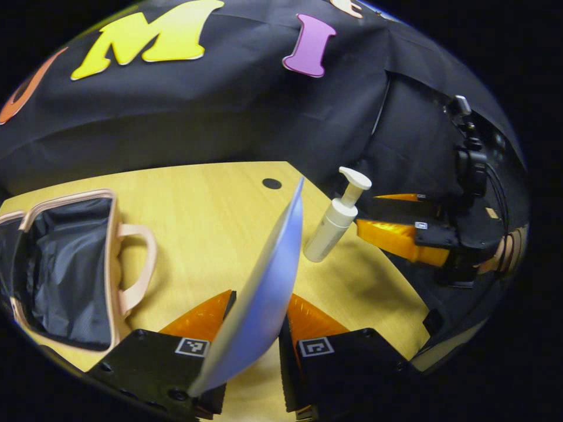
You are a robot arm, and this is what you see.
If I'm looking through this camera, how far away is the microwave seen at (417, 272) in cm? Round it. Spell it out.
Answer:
Microwave not found.
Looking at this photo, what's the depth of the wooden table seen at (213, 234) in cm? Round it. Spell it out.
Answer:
Thirty-two centimetres.
